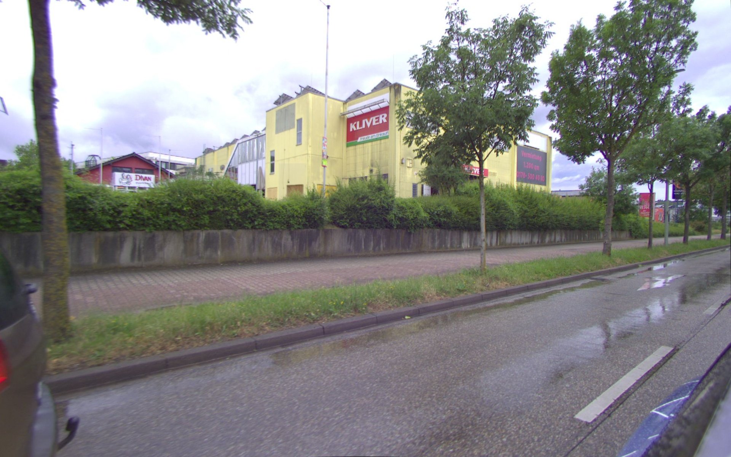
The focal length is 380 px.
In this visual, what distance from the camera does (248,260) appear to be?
11344mm

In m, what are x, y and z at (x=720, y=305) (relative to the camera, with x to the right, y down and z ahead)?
(6.97, 1.52, 7.32)

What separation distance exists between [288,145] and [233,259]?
2497 centimetres

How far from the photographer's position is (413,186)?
31.2 m

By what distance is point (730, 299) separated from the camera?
7967mm

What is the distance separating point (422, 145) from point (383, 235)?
5916mm

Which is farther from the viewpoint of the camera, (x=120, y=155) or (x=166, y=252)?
(x=120, y=155)

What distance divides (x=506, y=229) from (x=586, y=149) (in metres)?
6.87

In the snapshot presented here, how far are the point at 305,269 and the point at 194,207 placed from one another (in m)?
3.54

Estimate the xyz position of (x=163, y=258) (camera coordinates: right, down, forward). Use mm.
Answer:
(-5218, 859, 10001)

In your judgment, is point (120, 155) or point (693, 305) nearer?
point (693, 305)

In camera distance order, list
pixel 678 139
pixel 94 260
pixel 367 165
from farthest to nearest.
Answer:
pixel 367 165 → pixel 678 139 → pixel 94 260

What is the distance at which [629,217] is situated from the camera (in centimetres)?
3441

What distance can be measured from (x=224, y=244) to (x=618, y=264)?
13.8 m

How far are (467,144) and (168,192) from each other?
27.0 feet

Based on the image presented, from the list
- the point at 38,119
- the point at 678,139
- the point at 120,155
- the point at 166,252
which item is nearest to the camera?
the point at 38,119

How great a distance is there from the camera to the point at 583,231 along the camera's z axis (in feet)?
92.1

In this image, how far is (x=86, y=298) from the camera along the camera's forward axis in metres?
6.35

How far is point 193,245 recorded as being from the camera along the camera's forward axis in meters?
10.5

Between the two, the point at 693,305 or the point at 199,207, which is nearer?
the point at 693,305

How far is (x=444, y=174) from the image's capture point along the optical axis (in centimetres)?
1998

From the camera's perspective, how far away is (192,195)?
1032 cm

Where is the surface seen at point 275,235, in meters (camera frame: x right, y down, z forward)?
(-2.71, 0.35, 12.08)
